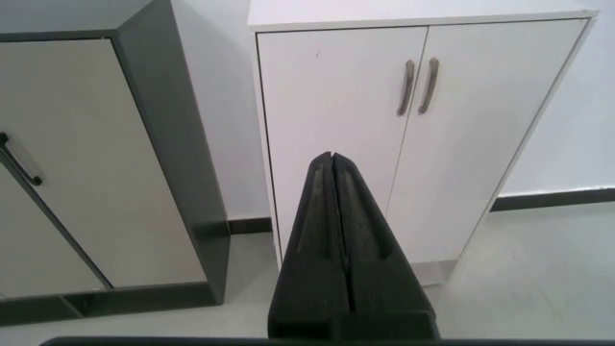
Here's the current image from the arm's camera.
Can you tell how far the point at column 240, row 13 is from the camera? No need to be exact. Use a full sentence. The point at column 240, row 13 is at a depth of 65 centimeters.
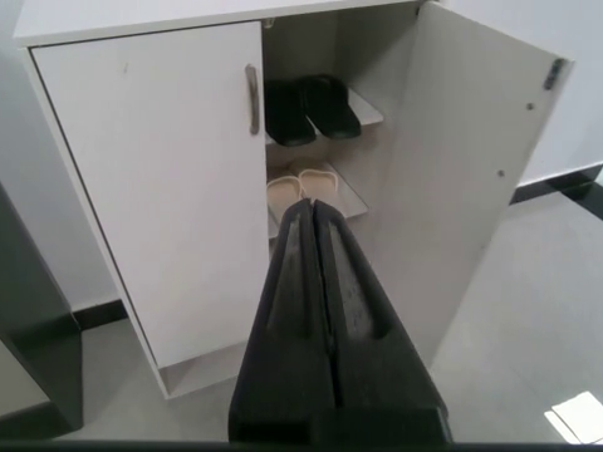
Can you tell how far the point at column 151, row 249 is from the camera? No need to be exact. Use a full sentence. The point at column 151, row 249 is at a depth of 59 centimeters.
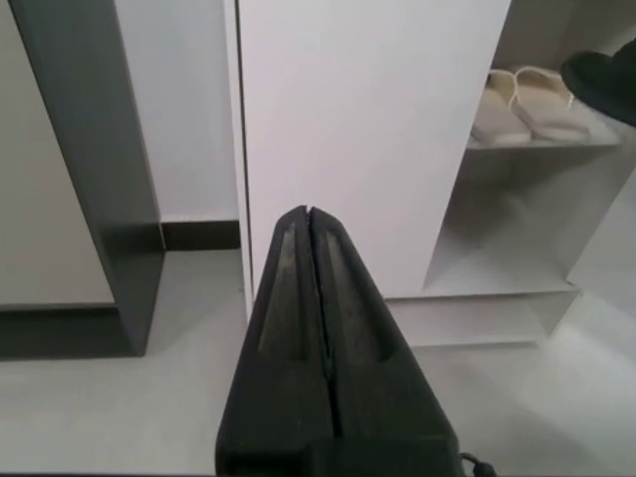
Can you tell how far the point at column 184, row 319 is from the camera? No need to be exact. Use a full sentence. The point at column 184, row 319 is at a depth of 78 centimeters.
